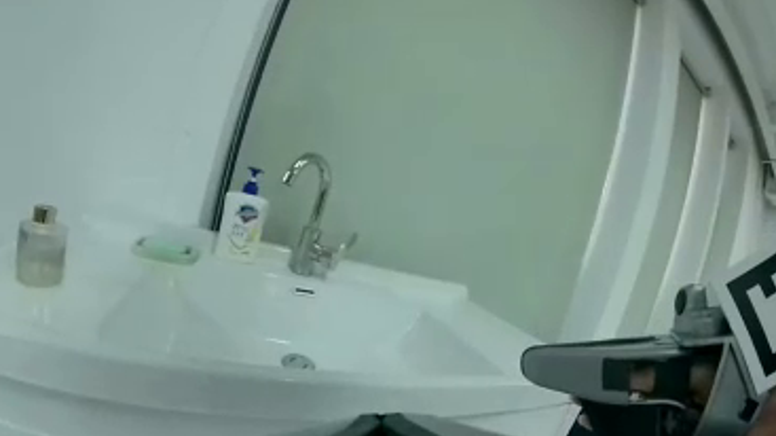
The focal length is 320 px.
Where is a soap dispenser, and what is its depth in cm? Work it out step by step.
Position in the image: (246, 208)
Endpoints: (232, 259), (255, 169)
Size in pixels = √((255 − 232)² + (259 − 169)²) = 93 px
Actual size ≈ 19.8 cm
Distance = focal length × actual size / size in pixels = 320 × 19.8 / 93 = 68.1 cm
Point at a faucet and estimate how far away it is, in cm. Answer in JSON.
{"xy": [311, 261], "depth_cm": 72.2}
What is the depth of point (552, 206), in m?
1.243
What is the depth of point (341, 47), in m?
0.835
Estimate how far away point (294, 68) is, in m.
0.810
